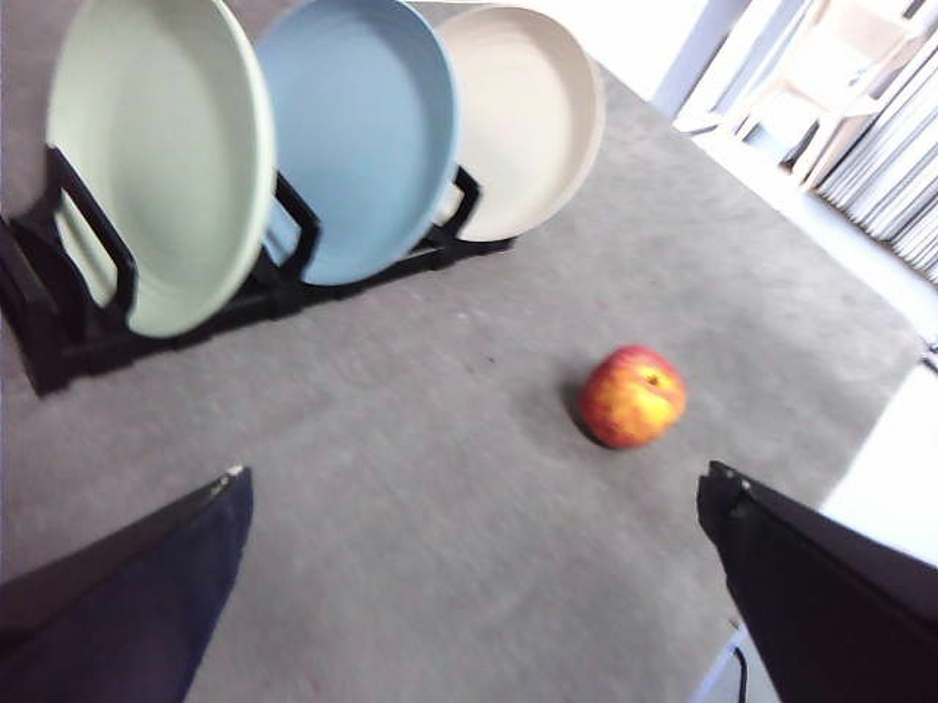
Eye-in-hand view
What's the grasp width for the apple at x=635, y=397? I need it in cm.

Around 7.9 cm, I'd say.

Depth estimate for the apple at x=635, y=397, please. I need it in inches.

Around 18.6 in.

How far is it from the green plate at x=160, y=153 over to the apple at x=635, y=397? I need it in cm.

Best guess: 34.6 cm.

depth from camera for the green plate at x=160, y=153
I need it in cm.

40.4 cm from the camera.

